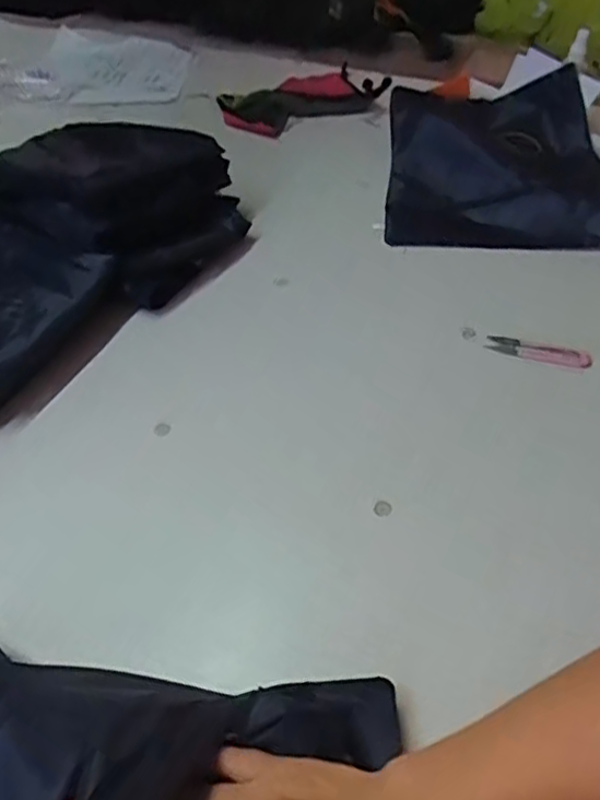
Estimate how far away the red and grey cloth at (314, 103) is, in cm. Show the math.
Opposite edges: (225, 122), (391, 79)
Real size ≈ 27.0 cm
Apparent size = √((391 − 225)² + (122 − 79)²) = 171 px
Focal length ≈ 700 px
Depth = focal length × real size ÷ apparent size = 700 × 27.0 ÷ 171 = 110.5 cm
